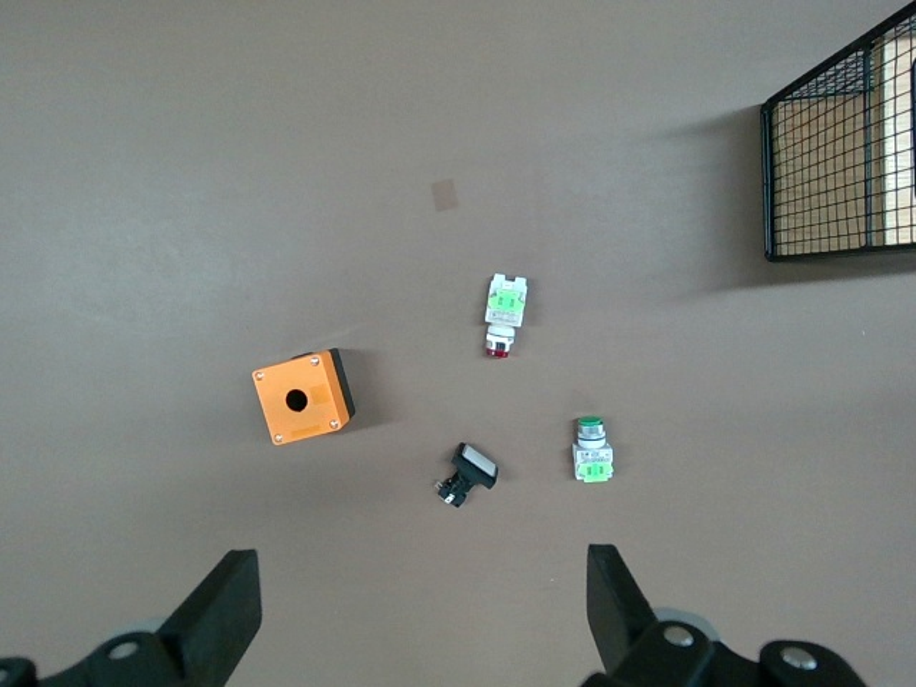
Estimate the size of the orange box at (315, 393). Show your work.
Real span ≈ 8.5 cm
Endpoints: (262, 409), (347, 385)
Span in pixels = √((347 - 262)² + (409 - 385)²) = 88 px
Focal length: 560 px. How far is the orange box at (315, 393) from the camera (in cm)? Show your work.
Distance = focal length × real span / span in pixels = 560 × 8.5 / 88 = 54.1 cm
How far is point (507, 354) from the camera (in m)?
0.571
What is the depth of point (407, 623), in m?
0.628
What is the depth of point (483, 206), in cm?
56.8
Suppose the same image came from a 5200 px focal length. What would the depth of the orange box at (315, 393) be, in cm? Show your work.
Distance = focal length × real span / span in pixels = 5200 × 8.5 / 88 = 502.3 cm
